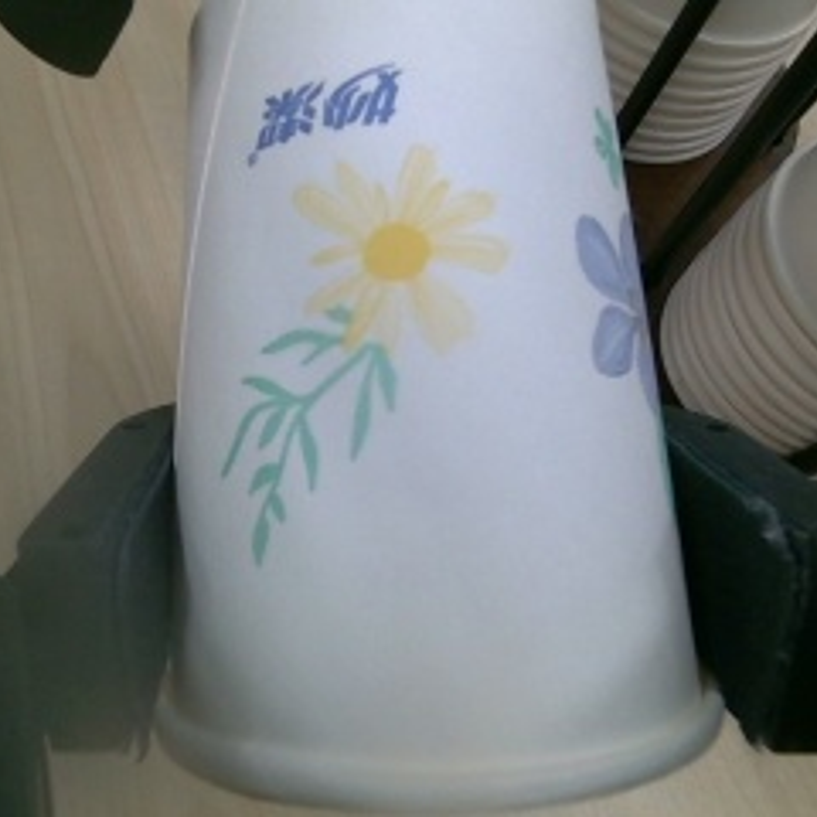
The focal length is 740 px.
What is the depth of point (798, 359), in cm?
15.8
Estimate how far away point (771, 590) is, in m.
0.062
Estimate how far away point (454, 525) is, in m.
0.055
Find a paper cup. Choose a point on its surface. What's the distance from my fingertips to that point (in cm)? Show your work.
Where the fingertips would meet: at (411, 450), depth ~ 11.2 cm
Paper cup: at (437, 655), depth ~ 5.4 cm
Forward = object depth - fingertip depth = 5.4 - 11.2 = -5.8 cm
Right of the fingertips ~ -0.3 cm
Down from the fingertips ~ 1.2 cm
Distance = sqrt(forward**2 + right**2 + down**2) = sqrt((-5.8)**2 + (-0.3)**2 + 1.2**2) = 5.9 cm
